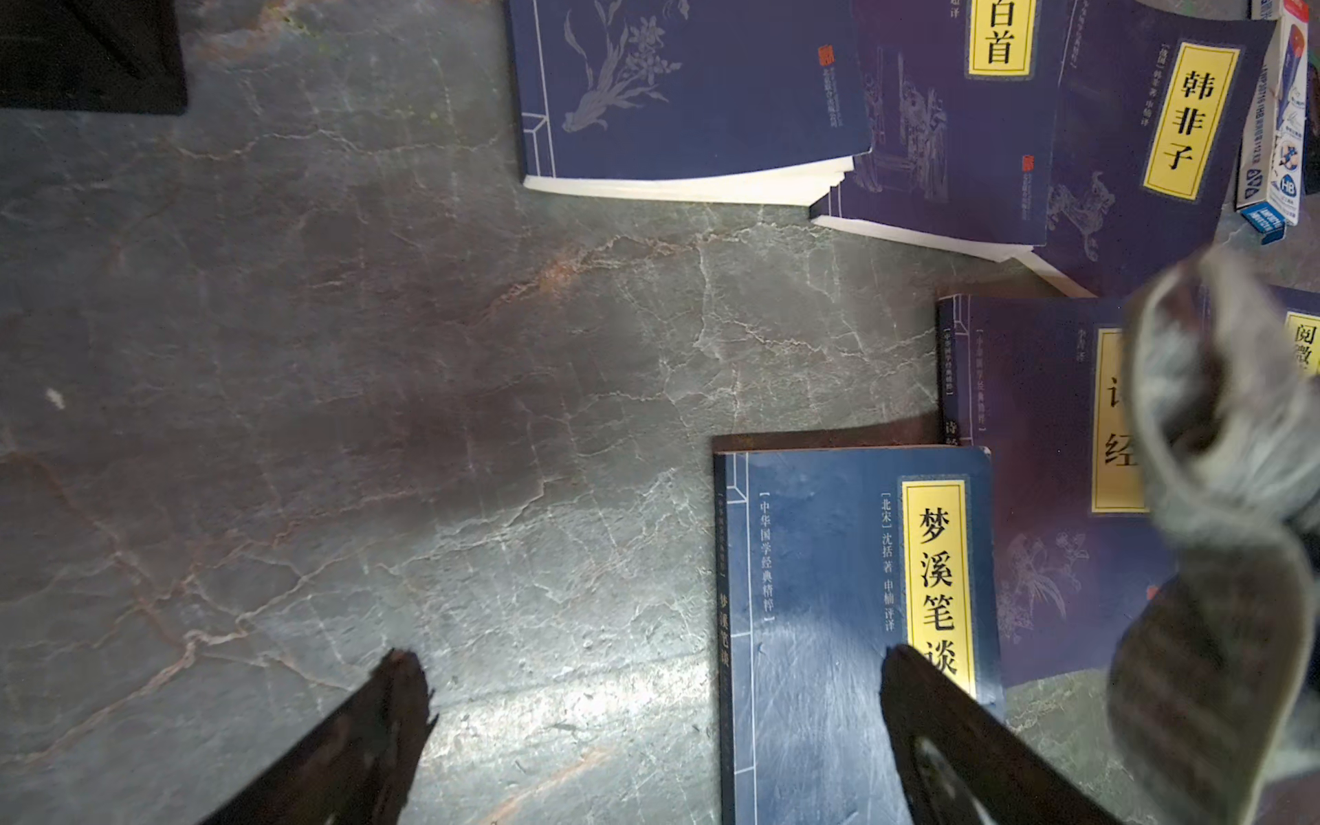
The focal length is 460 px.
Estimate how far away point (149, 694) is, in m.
0.130
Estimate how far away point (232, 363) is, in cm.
14.0
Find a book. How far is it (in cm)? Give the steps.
Pixel: (676, 98)
Edges: (519, 102), (862, 102)
Apparent span = 862 - 519 = 343 px
True span ≈ 12.8 cm
Depth = focal length · true span / apparent span = 460 · 12.8 / 343 = 17.2 cm
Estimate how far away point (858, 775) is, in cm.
20.8
